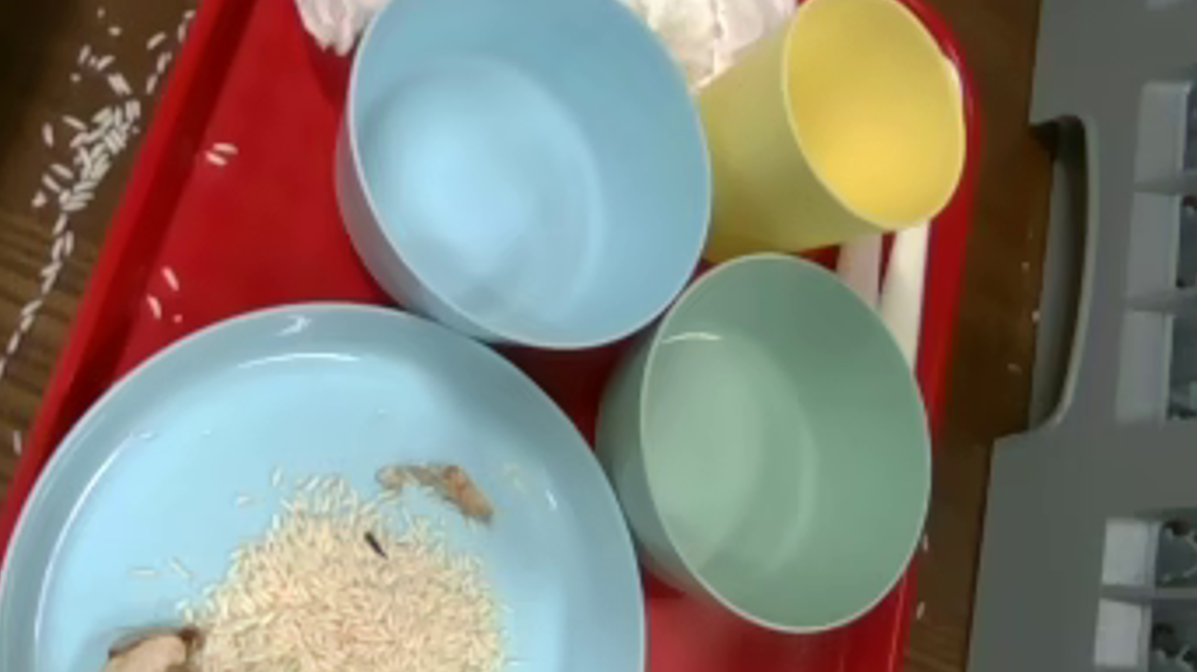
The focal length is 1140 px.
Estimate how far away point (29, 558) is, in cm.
27.8
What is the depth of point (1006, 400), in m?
0.48
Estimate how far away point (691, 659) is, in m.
0.38
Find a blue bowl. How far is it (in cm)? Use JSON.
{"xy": [523, 173], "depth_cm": 37.6}
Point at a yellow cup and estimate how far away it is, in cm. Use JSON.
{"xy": [834, 106], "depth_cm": 39.0}
